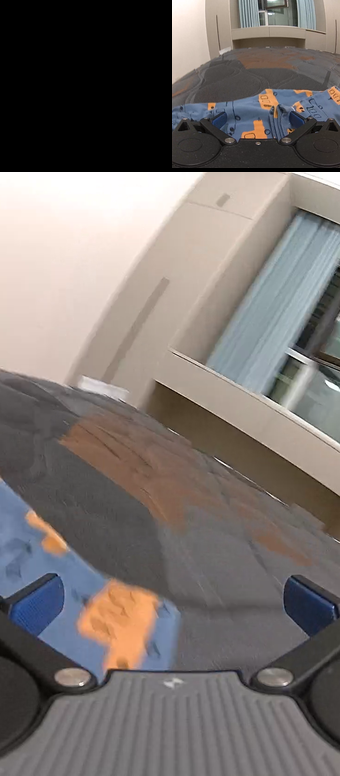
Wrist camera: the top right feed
[request] What's the distance from my viewpoint to the spot at pixel (221, 122) in millimetres? Just the number.
[reply] 117
[request] Need the farther of the spot at pixel (235, 56) and the spot at pixel (277, 135) from the camera.
[reply] spot at pixel (235, 56)
[request] Of the two, the spot at pixel (312, 104) and the spot at pixel (227, 32), which is closest to the camera?
[reply] spot at pixel (312, 104)
[request] Out of the spot at pixel (265, 48) and the spot at pixel (306, 132), which one is the farther away?
[reply] spot at pixel (265, 48)
[request] How far apart, point to point, are the spot at pixel (277, 135) and the spot at pixel (306, 132) in millimetres? Just the number.
[reply] 70
